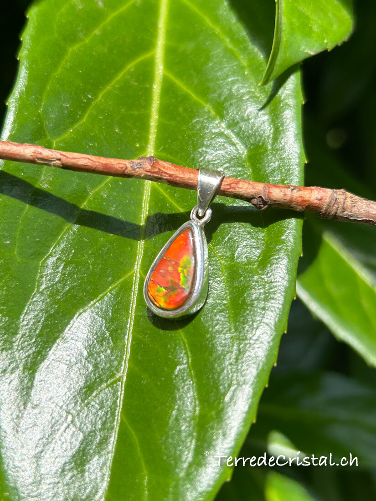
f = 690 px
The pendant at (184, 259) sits 132 mm from the camera.
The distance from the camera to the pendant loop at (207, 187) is 126 mm.
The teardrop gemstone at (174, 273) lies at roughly 132 mm from the camera.
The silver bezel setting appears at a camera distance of 130 mm.
